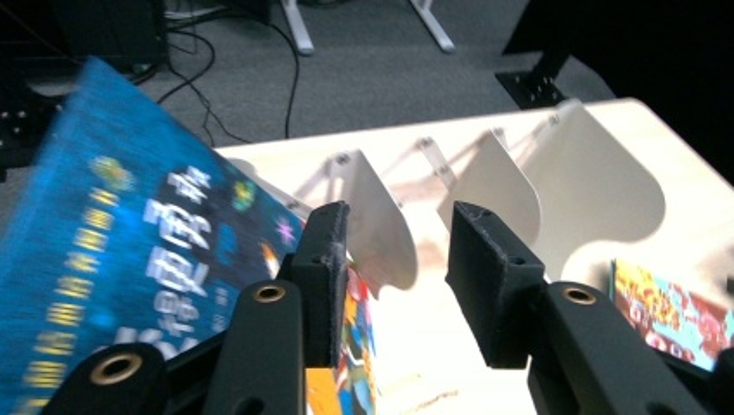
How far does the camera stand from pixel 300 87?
155.0 cm

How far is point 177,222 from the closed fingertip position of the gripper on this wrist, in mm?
108

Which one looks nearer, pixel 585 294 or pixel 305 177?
pixel 585 294

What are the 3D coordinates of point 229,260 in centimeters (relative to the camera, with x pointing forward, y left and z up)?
(19.4, 7.1, -2.7)

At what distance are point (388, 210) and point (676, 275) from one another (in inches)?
17.25

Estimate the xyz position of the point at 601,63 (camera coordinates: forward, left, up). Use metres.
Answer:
(1.636, -1.029, 0.636)

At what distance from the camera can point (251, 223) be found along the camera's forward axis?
9.05 inches

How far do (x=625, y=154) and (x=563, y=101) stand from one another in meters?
1.677

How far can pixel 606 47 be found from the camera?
1587mm

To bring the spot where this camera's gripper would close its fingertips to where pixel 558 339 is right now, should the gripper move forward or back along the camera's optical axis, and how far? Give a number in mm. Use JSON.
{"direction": "back", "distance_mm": 51}

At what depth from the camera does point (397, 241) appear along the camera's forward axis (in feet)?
0.966

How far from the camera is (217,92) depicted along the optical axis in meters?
1.451

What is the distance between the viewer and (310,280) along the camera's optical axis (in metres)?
0.073

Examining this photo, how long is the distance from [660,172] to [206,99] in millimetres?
1397

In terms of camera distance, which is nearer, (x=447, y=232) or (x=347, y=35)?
(x=447, y=232)

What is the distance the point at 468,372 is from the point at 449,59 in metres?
1.791

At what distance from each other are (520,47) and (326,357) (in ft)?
6.113

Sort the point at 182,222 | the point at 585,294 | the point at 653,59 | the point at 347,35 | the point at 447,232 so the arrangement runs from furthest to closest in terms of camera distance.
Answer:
the point at 347,35
the point at 653,59
the point at 447,232
the point at 182,222
the point at 585,294

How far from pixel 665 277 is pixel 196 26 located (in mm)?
1869

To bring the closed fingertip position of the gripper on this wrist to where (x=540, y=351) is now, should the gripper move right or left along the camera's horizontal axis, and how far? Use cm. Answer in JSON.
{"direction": "right", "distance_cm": 2.4}

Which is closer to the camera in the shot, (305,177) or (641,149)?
(305,177)

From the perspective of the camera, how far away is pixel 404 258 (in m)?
0.293

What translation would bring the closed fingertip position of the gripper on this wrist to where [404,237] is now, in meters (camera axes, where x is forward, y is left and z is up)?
(0.168, -0.018, -0.015)

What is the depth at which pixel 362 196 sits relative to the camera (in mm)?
312

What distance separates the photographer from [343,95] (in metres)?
1.573

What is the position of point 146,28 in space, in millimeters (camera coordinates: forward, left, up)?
(1268, 751, 611)

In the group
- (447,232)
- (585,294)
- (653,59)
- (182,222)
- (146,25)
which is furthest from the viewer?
(653,59)
